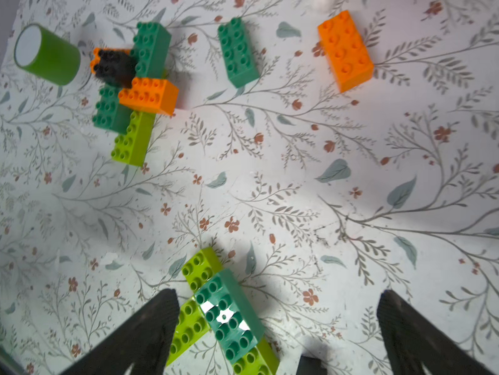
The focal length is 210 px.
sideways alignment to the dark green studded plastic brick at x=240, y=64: Left by 0.044 metres.
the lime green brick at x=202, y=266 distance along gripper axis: 0.094 metres.
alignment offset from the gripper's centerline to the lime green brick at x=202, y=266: Left by 0.079 metres, then down by 0.079 metres.
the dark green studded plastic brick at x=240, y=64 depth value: 0.229 metres.
